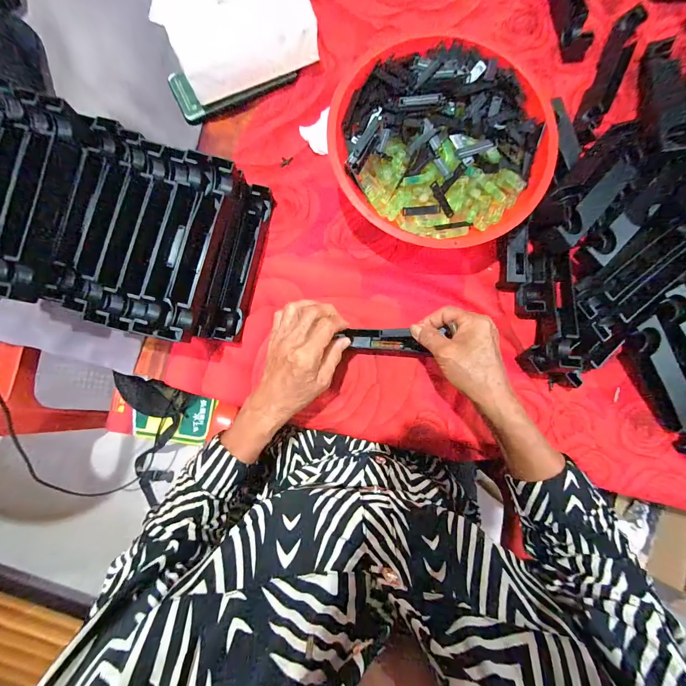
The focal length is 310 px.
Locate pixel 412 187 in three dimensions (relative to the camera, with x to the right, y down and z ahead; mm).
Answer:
(85, -191, 382)

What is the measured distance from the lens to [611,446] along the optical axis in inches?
16.07

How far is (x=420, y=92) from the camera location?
34.3 centimetres

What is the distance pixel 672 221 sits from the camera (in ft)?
1.215

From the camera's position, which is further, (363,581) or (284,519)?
(284,519)

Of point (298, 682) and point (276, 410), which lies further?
point (276, 410)

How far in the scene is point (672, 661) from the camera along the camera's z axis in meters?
0.205

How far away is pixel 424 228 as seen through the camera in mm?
379

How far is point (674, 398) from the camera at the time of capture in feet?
1.256

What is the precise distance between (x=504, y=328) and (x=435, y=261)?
126mm

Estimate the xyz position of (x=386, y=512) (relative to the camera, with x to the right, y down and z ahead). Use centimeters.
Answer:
(3.6, 14.1, 25.8)

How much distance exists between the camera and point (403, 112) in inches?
13.69

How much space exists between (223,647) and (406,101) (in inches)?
19.26

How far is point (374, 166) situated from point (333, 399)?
29.5cm

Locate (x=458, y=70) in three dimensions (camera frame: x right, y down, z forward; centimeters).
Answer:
(12.5, -29.5, 33.6)

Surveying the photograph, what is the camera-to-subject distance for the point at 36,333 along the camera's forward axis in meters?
0.402

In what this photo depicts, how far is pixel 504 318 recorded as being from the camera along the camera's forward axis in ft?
1.321

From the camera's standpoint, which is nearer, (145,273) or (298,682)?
(298,682)

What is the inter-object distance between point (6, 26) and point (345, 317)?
0.586m

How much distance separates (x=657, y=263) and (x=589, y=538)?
0.326 metres

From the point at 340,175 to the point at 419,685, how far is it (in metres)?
0.399

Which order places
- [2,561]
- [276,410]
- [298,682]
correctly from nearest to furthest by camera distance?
1. [298,682]
2. [276,410]
3. [2,561]

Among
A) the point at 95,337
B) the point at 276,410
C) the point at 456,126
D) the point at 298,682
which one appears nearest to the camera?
the point at 298,682
